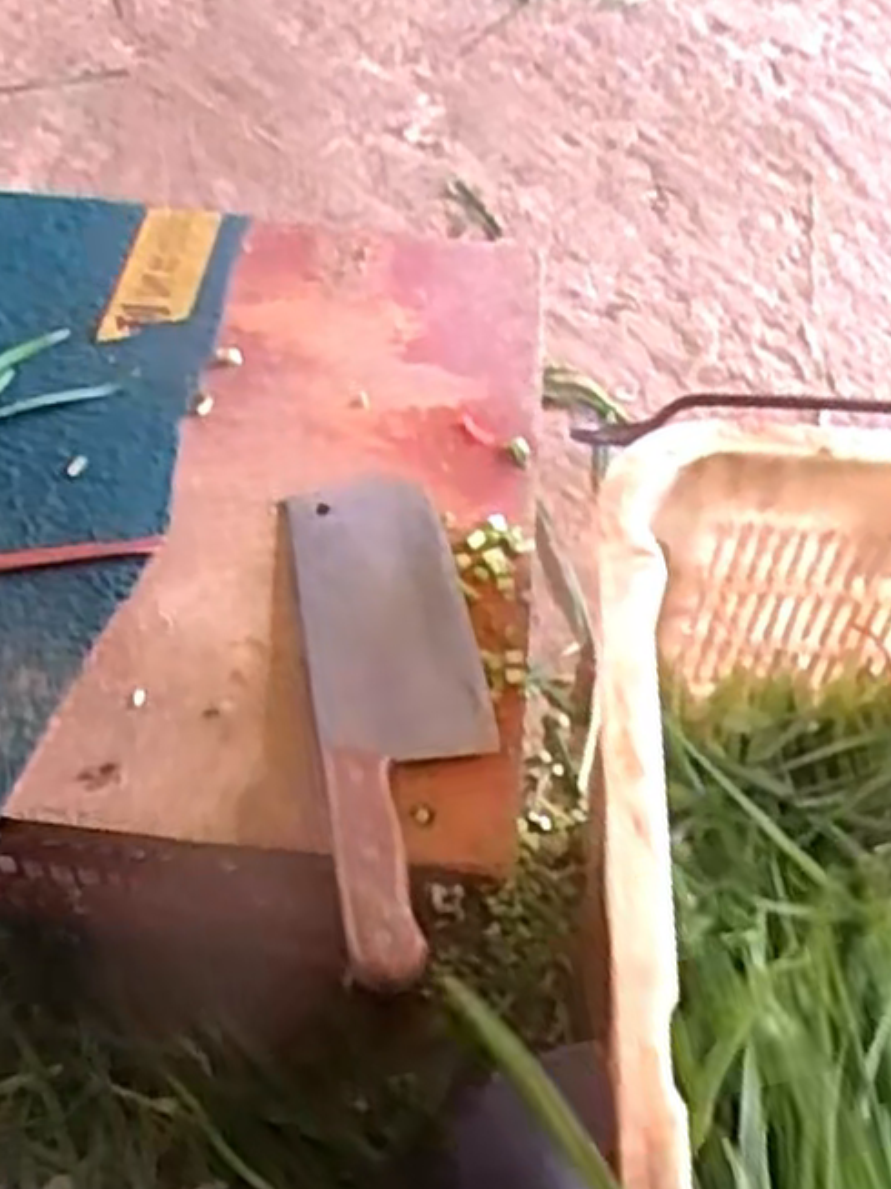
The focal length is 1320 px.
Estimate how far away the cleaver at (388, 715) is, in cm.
65.3
